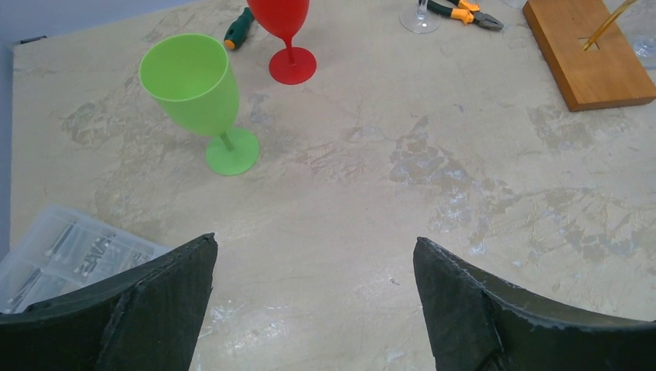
If this image were displayed mirrored, would the green goblet show up on the right or left half? -> right
Would the green goblet have to move leftward in the picture to reach its centre? -> no
